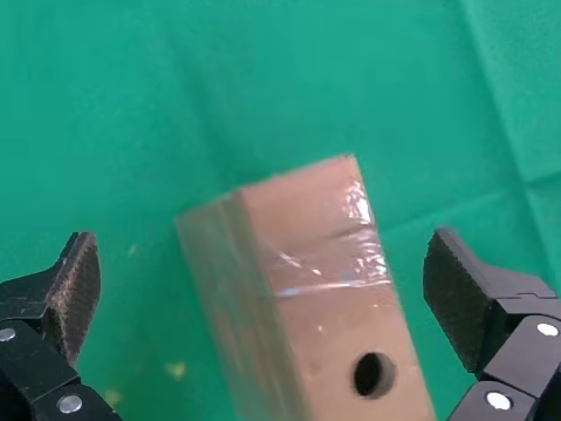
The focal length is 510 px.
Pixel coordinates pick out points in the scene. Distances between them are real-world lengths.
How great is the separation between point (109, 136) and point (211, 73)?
10.6cm

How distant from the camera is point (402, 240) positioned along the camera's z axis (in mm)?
498

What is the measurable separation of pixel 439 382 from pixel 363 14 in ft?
1.171

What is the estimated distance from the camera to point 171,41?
0.442m

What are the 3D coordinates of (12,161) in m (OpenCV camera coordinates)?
(-0.229, -0.042, 0.414)

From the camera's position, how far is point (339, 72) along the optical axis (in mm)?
479

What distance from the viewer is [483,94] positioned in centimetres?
51.1

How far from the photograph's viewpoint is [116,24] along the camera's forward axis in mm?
429

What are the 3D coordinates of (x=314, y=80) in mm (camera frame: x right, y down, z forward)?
(30, -119, 475)

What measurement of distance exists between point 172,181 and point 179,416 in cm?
21.5

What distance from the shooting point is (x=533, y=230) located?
0.528 m

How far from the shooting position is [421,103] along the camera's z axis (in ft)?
1.635

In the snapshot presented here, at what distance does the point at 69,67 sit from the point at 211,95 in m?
0.124

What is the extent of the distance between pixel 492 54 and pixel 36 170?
43.6 cm

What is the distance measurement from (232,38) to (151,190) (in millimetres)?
154

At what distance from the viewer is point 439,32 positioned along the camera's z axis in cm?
49.8

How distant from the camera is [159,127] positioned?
0.443 m

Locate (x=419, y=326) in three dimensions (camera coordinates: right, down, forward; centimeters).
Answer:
(13.2, 11.2, 50.3)
